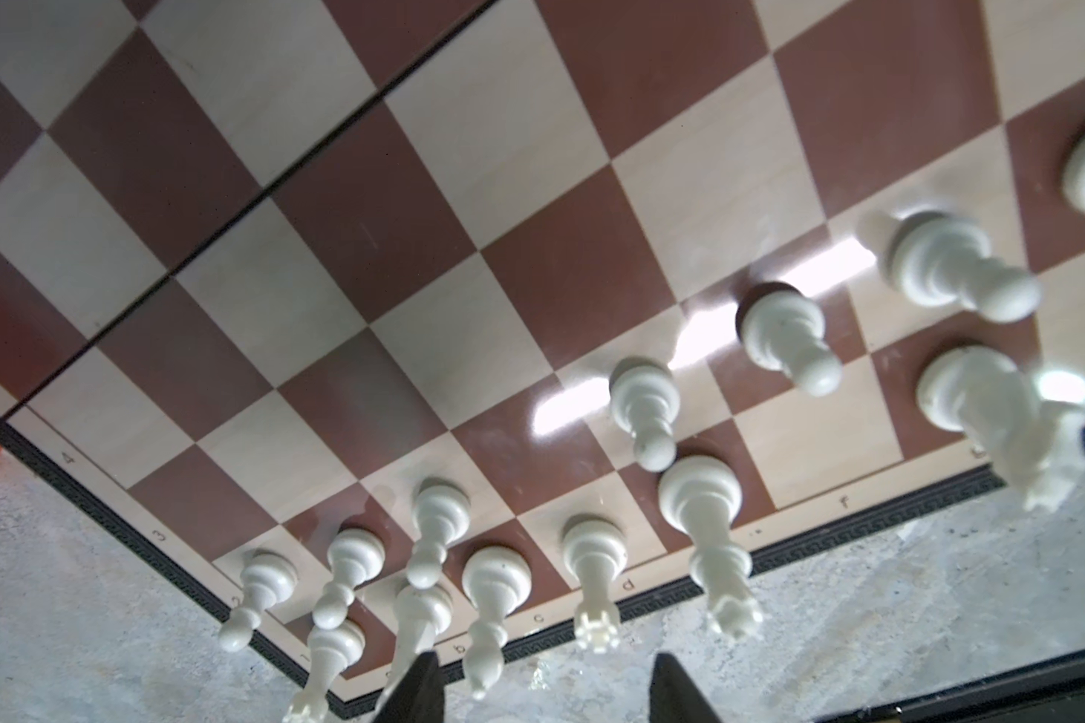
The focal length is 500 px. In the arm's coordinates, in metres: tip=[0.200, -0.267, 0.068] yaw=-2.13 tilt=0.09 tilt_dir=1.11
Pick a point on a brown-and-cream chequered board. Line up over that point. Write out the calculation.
Brown-and-cream chequered board: pixel (699, 103)
Going straight down, the gripper lands at: (553, 507)
Error right in the image ≈ 0.026 m
Error up in the image ≈ 0.089 m
Image right, in the arm's axes = (cos(yaw), sin(yaw)) = (cos(-2.13), sin(-2.13)) = (-0.531, -0.848)
Image up, in the arm's axes = (-sin(yaw), cos(yaw)) = (0.848, -0.531)
Move = error right * image right + error up * image up = 0.026 * (-0.531, -0.848) + 0.089 * (0.848, -0.531) = (0.062, -0.069) m
Target = tip + move = (0.200, -0.267) + (0.062, -0.069) = (0.262, -0.336) m
Length of the move = sqrt(0.062^2 + (-0.069)^2) = 0.093 m
Lined up before moving (within 0.02 m)? 0.093 >= 0.02, so no
